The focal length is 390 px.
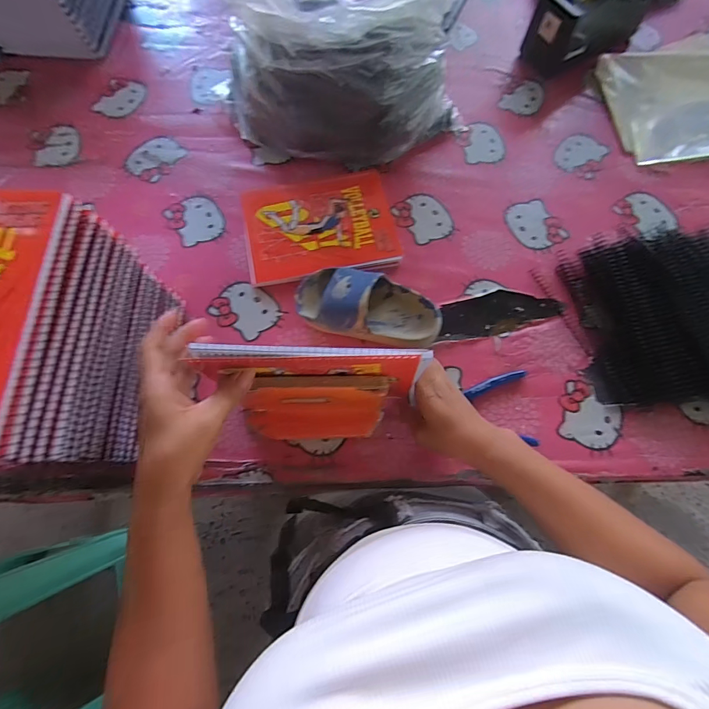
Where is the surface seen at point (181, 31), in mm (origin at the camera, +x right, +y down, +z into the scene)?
(-296, -555, 660)

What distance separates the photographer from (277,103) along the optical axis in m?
0.498

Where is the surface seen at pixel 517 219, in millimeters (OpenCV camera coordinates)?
(231, -191, 545)

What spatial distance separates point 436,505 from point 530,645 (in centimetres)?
22.5

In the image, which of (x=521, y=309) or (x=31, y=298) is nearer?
(x=31, y=298)

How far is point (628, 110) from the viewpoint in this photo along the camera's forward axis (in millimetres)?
601

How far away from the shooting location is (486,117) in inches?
23.89

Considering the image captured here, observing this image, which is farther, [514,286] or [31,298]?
[514,286]

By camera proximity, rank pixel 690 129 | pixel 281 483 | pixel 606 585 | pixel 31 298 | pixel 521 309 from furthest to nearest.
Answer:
1. pixel 690 129
2. pixel 521 309
3. pixel 281 483
4. pixel 31 298
5. pixel 606 585

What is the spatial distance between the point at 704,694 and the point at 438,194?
0.549 metres

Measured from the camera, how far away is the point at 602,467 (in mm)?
436

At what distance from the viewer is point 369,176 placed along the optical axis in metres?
0.561

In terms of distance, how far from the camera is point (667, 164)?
0.572 metres

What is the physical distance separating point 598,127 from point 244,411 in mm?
683

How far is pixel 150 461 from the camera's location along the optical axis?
0.905 ft

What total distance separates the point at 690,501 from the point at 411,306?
1.360 meters

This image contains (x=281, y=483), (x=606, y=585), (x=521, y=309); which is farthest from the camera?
(x=521, y=309)

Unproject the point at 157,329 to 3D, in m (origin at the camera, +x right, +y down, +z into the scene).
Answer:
(-0.161, -0.020, 0.315)

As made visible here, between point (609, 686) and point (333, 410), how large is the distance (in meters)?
0.333

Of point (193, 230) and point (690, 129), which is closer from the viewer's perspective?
point (193, 230)

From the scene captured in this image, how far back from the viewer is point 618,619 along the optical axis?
0.173 m

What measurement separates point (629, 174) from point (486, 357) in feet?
1.241

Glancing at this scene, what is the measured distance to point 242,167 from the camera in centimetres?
56.9
